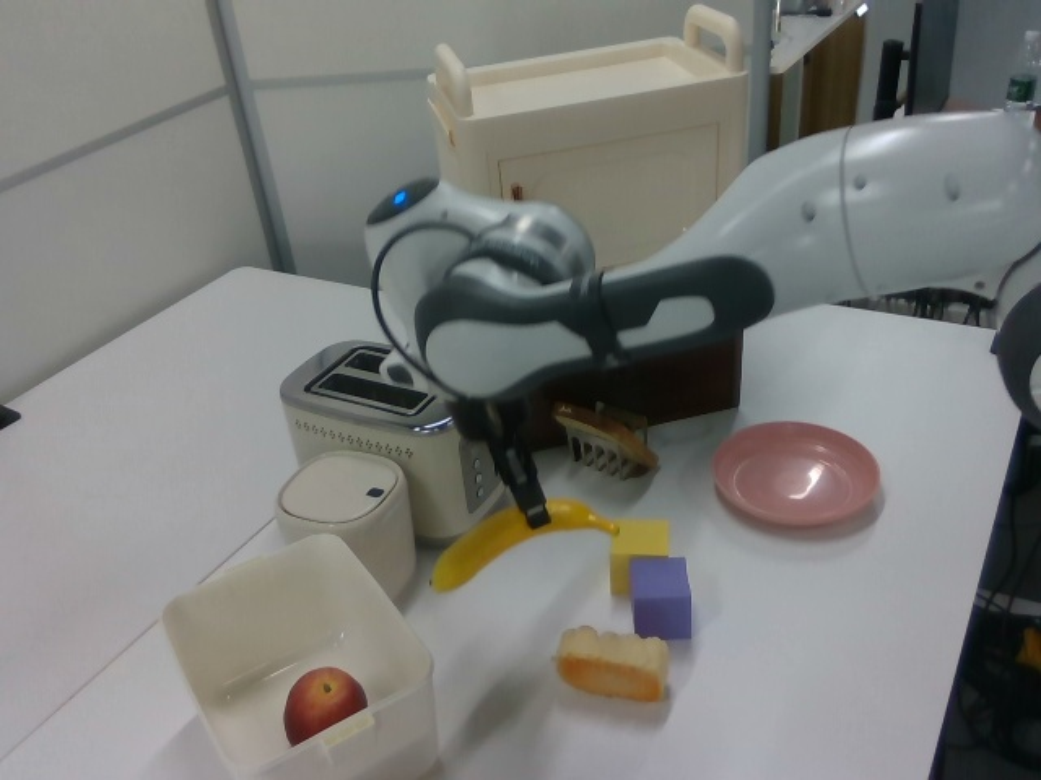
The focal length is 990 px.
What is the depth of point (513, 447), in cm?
89.0
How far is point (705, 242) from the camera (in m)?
0.630
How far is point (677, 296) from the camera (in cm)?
63.2
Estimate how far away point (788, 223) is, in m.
0.616
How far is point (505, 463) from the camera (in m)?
0.893
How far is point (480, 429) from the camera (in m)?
0.878
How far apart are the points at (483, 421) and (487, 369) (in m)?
0.183
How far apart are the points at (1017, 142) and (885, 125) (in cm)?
7.6
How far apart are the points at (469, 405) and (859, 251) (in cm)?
37.6
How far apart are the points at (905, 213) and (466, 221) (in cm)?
32.3
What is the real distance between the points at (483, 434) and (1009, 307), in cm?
44.4
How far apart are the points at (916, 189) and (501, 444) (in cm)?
42.7
